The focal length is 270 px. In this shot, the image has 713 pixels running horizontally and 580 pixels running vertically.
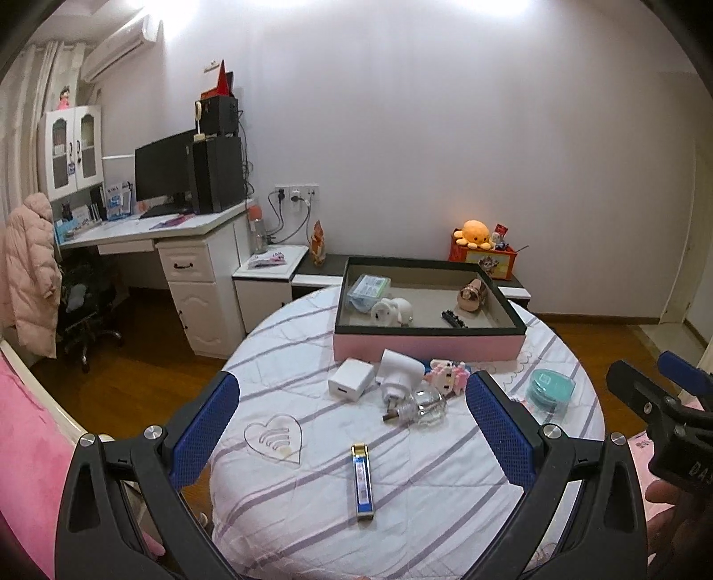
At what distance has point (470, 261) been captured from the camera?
1.279m

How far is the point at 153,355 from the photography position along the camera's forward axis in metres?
1.321

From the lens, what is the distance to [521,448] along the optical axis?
0.198 feet

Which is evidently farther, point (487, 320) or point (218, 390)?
point (487, 320)

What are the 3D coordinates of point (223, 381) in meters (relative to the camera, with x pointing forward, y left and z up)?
(0.097, 0.050, -0.034)

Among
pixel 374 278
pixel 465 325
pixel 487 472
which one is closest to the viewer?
pixel 487 472

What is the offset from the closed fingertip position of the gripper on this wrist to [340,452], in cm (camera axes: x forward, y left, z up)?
(12.1, 0.9, -12.9)

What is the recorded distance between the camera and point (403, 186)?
4.420 ft

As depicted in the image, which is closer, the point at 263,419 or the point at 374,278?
the point at 263,419

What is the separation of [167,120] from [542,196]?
2367 millimetres

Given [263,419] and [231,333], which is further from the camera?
[231,333]

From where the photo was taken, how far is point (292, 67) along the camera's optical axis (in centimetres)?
106.3

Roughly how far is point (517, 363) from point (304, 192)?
1.337m

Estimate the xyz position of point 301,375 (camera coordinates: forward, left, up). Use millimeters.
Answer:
(348, 64, -108)

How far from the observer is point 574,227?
129.3 centimetres

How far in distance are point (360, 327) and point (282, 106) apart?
137.5cm

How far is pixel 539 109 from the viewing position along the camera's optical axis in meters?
1.003

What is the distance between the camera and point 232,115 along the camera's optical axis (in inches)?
42.69

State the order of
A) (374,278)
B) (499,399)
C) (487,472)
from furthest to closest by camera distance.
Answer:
(374,278)
(487,472)
(499,399)

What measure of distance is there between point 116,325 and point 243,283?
131.9cm

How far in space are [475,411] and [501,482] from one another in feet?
0.686

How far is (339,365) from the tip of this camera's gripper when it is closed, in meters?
0.247

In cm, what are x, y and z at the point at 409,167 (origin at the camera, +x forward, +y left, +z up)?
(129.4, -30.8, 65.6)

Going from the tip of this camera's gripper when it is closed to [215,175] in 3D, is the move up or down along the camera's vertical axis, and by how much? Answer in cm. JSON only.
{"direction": "up", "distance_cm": 58.6}

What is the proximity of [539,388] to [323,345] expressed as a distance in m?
0.316

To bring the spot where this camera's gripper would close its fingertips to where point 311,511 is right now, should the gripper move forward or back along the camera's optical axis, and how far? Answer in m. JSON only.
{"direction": "forward", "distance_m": 0.060}

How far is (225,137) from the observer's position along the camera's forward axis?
1079 mm
